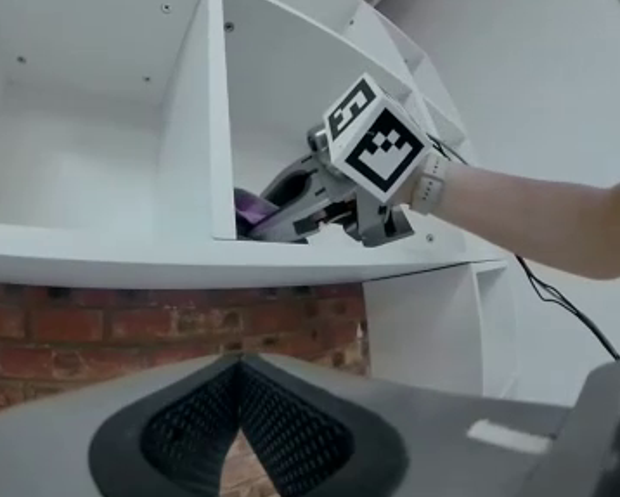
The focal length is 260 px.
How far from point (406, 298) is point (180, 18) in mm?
571

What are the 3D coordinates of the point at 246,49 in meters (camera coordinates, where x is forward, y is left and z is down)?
(0.307, 0.077, -0.286)

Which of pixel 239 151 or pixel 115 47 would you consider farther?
pixel 239 151

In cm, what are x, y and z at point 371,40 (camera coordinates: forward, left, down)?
(52.6, -17.1, -48.2)

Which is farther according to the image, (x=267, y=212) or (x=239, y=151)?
(x=239, y=151)

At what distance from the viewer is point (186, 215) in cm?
18.3

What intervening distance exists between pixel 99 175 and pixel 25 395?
35.2 cm

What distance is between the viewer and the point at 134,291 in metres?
0.343

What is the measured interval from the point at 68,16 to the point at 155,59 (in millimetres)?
136

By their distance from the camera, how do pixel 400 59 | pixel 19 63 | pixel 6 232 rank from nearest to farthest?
pixel 6 232 → pixel 19 63 → pixel 400 59

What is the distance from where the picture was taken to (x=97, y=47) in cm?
21.9

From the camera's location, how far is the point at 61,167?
0.829ft

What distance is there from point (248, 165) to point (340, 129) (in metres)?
0.292

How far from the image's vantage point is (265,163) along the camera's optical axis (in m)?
0.492

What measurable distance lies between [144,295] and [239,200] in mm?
243

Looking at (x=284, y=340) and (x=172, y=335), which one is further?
(x=284, y=340)

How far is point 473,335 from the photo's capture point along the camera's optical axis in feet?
1.299

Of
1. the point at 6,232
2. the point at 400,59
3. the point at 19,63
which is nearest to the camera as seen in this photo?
the point at 6,232

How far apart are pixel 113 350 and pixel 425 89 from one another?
101.9 centimetres

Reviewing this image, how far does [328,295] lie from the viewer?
0.616 m

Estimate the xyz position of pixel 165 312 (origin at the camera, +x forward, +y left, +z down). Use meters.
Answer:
(0.372, 0.227, 0.108)

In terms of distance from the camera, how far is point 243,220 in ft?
0.865

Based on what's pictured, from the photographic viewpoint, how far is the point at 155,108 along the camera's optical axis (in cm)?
35.8
